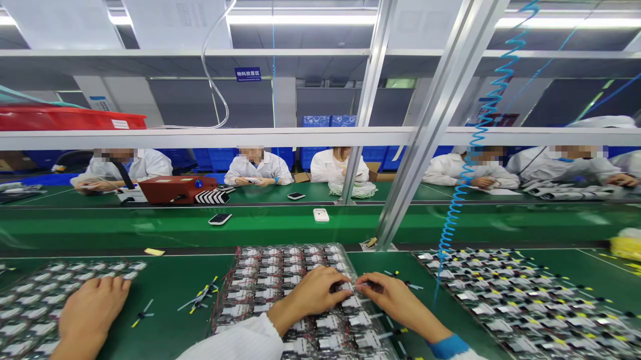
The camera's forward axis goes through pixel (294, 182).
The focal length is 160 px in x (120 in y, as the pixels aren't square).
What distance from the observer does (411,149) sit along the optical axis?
35.8 cm

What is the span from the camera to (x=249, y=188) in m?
1.185

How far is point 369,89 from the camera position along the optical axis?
0.556 m

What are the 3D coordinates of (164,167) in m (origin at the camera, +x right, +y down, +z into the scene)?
(-1.028, -0.159, 1.250)

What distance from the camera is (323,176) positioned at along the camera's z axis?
1213 millimetres

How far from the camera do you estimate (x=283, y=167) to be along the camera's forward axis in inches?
45.47

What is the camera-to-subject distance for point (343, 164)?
3.735 ft

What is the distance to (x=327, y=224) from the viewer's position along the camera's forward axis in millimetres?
968

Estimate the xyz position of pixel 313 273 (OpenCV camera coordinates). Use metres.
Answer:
(0.043, 0.261, 0.342)

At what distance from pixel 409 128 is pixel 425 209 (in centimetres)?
160.3

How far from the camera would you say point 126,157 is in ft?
3.442

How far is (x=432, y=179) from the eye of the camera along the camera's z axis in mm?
1218

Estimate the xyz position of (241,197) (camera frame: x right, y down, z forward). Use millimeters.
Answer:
(-357, 135, 1077)

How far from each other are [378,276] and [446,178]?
1333 mm
